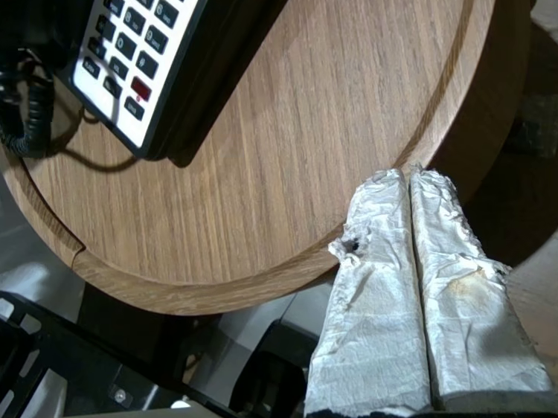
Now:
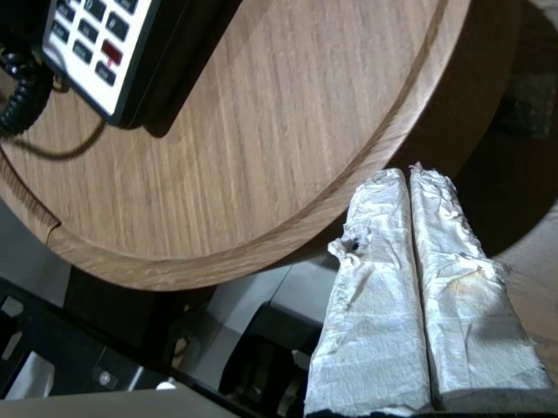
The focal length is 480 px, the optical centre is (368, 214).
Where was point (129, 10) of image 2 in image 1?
[159, 50]
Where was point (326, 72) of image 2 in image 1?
[345, 108]
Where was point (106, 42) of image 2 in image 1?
[135, 79]
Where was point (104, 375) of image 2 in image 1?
[120, 393]
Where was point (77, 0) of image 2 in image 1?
[109, 39]
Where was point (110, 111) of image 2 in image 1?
[138, 145]
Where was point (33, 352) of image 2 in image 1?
[49, 369]
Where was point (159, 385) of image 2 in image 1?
[174, 404]
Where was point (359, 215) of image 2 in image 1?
on the gripper
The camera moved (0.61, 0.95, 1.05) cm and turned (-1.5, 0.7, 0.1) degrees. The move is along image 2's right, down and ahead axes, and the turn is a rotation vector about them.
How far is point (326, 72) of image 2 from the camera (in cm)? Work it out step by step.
Match in image 1: (345, 108)
Lens distortion: small
Corrected for the turn = (345, 108) rotated by (1.5, -0.7, -0.1) degrees = (339, 95)
Parallax in y = 95 - 72 = 23 px
Pixels from centre = 95 - 214 = -119 px
Depth = (focal length × move down - pixels from centre × move ahead) / parallax = (480 × 0.95 - (-119) × 1.05) / 23 = (456 - (-124.95)) / 23 = 580.95 / 23 = 25.3 cm
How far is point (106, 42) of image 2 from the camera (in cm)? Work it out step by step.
Match in image 1: (135, 79)
Lens distortion: too large to triangulate
Depth by eye ≈ 25.2 cm
